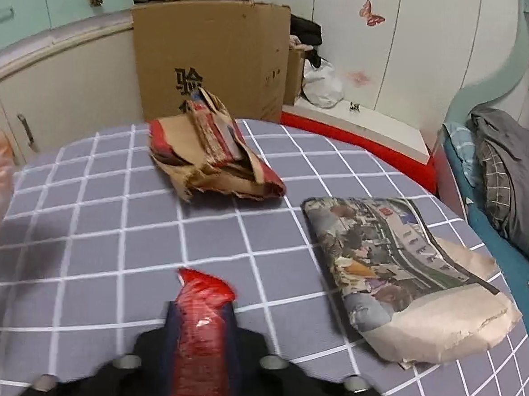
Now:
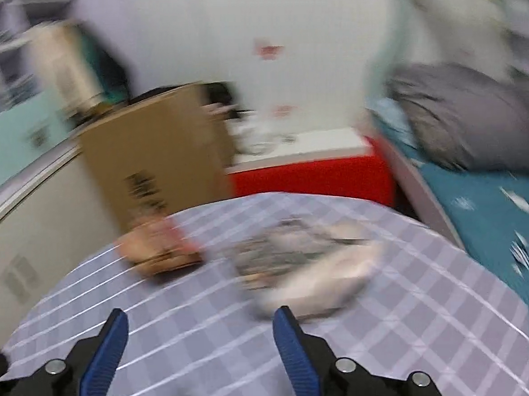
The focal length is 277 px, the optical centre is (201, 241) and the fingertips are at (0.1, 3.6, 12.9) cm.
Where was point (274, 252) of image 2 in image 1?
[381, 238]
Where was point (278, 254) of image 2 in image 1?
[385, 242]
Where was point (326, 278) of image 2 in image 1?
[466, 330]
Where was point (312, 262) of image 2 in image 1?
[442, 288]
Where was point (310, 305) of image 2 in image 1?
[419, 353]
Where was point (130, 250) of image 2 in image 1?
[169, 141]
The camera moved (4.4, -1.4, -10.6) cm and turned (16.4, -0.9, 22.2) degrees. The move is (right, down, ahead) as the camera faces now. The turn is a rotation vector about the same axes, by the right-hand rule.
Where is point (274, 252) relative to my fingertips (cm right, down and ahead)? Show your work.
Match in image 1: (381, 238)
Lens distortion: too large to triangulate
Depth by eye ≈ 25.0 cm
Right of the camera ≈ 6.8 cm
Down from the camera ≈ 1.0 cm
From the fingertips = (right, down, depth) − fingertips = (6.8, 1.0, 25.0) − (0.1, 3.6, 12.9) = (6.7, -2.6, 12.1) cm
If I closed now, would that point be between the fingertips? no
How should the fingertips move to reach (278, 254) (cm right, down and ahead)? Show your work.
Match in image 1: (385, 242)
Lens distortion: too large to triangulate
Depth by eye ≈ 24.7 cm
Right of the camera ≈ 7.1 cm
Down from the camera ≈ 1.1 cm
From the fingertips = (right, down, depth) − fingertips = (7.1, 1.1, 24.7) − (0.1, 3.6, 12.9) = (7.0, -2.5, 11.8) cm
If I closed now, would that point be between the fingertips? no
